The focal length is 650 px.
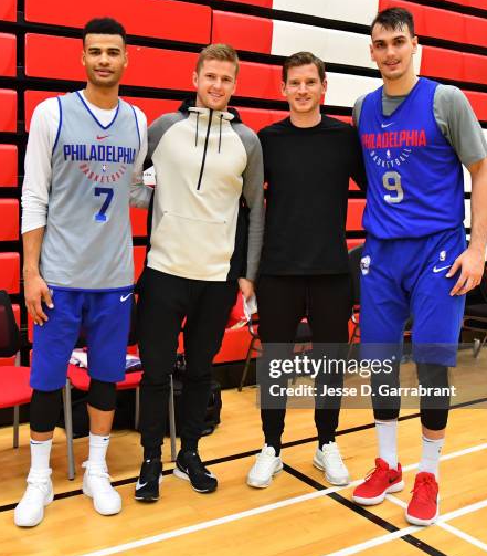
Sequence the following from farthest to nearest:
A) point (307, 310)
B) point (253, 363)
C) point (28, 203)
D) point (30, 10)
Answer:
point (253, 363), point (30, 10), point (307, 310), point (28, 203)

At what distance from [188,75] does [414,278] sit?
7.22 ft

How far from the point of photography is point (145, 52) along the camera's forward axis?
3.88 meters

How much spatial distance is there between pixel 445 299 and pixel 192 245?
1015 mm

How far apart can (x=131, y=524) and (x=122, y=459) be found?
667mm

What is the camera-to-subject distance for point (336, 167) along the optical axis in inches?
107

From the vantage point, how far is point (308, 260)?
2.72m

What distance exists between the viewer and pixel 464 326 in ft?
18.1

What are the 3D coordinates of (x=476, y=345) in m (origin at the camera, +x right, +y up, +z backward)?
(1.93, -0.56, -5.40)

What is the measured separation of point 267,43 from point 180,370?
2.29 metres

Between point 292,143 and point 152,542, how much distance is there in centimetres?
168

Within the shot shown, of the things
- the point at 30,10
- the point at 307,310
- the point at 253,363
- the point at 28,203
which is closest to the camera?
the point at 28,203

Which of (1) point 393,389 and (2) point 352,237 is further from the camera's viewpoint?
(2) point 352,237

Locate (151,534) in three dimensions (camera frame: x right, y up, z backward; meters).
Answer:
(-0.35, -0.97, -2.48)

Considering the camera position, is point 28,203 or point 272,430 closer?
point 28,203

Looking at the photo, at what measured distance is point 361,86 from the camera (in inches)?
191

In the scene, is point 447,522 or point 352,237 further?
point 352,237

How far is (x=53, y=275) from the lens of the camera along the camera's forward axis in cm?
249

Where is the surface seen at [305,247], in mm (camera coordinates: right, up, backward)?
(260, 130, -2719)

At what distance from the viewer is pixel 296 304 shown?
2808 mm

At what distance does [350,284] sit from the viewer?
111 inches

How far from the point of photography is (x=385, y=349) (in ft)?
8.79

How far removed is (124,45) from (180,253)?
2.75 ft
